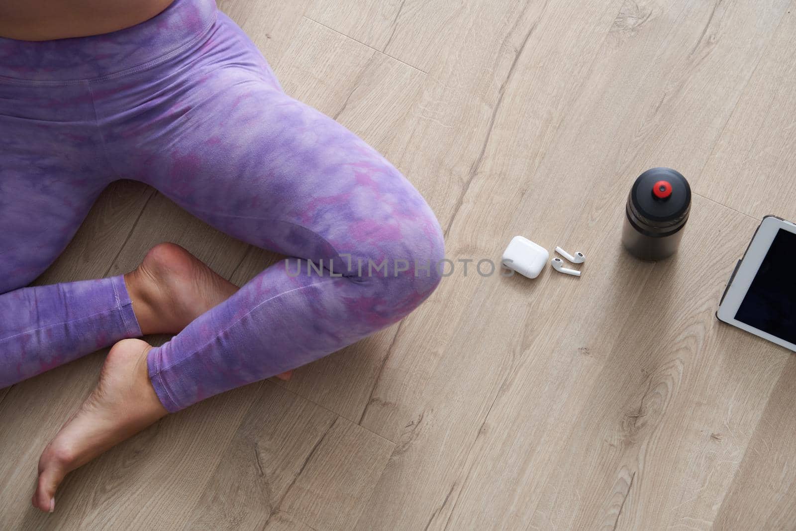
**Question:** I'm trying to figure out if the black water bottle or the surface at (284, 18) is closer to the camera. Which?
**Answer:** black water bottle

**Question:** How far does the camera sit from the surface at (607, 254) (mm)? No need to be exact.
**Answer:** 1135

**Question:** How far back from the lens is the surface at (122, 70) (mm)? No need to be exact.
**Answer:** 987

